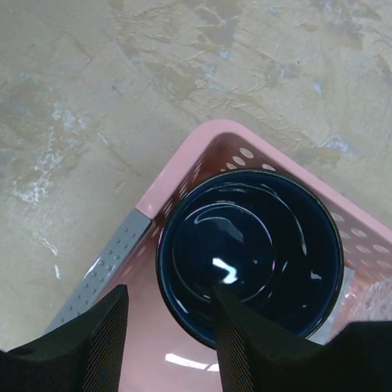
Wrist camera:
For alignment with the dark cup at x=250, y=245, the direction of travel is right.
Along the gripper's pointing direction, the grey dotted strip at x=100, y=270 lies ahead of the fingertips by 2 cm.
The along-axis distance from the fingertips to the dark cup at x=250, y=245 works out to 7 cm.
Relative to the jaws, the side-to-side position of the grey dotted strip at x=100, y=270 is 3 cm to the left.
